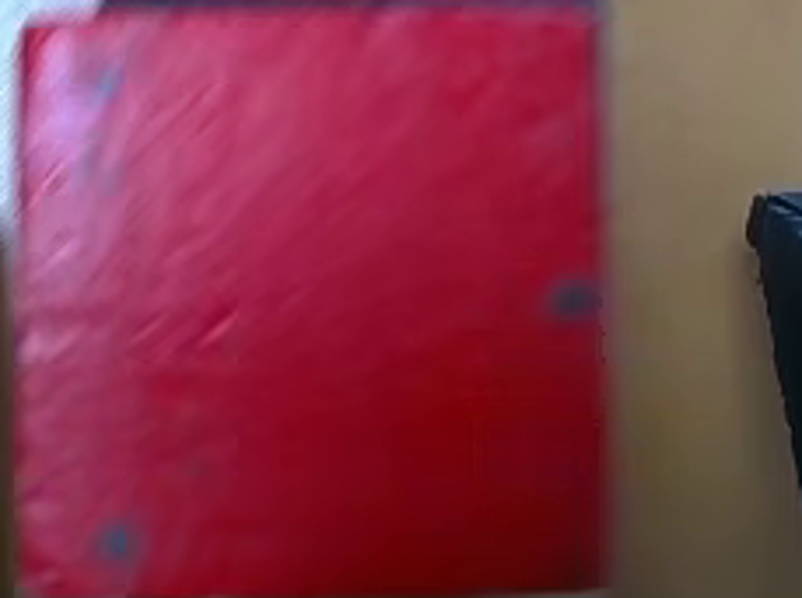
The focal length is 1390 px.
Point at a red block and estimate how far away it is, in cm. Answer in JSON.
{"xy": [313, 309], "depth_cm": 9.3}
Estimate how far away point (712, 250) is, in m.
0.13
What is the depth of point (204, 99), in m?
0.09
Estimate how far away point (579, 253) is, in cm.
9.4
